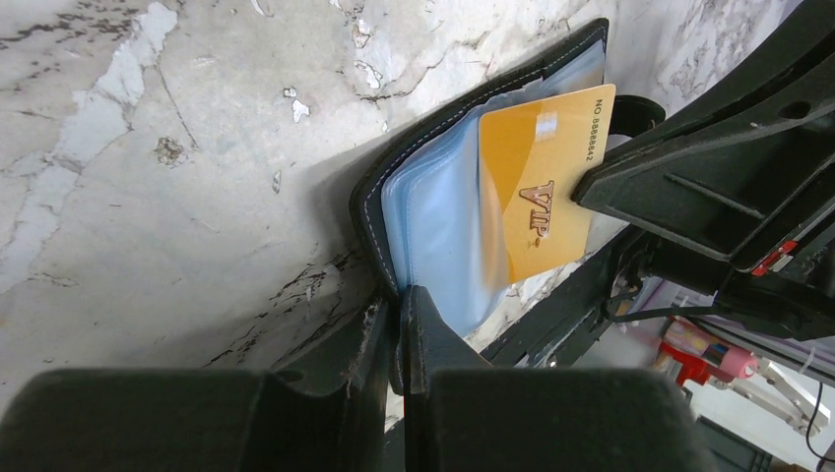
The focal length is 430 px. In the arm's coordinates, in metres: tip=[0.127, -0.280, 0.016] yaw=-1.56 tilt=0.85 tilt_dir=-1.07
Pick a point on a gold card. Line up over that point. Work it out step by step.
Gold card: pixel (541, 137)
Where the gripper would land: (389, 287)
Gap right in the image ≈ 0.060 m
Gap up in the image ≈ 0.047 m
Image right, in the arm's axes = (cos(yaw), sin(yaw)) = (cos(-1.56), sin(-1.56)) = (0.011, -1.000)
Image up, in the arm's axes = (-sin(yaw), cos(yaw)) = (1.000, 0.011)
Move = gap right × image right + gap up × image up = 0.060 × (0.011, -1.000) + 0.047 × (1.000, 0.011) = (0.048, -0.059) m
New position = tip + move = (0.127, -0.280) + (0.048, -0.059) = (0.175, -0.339) m
Length of the move = √(0.048² + (-0.059)²) = 0.076 m
Lined up before the move (within 0.02 m)? 0.076 ≥ 0.02, so no
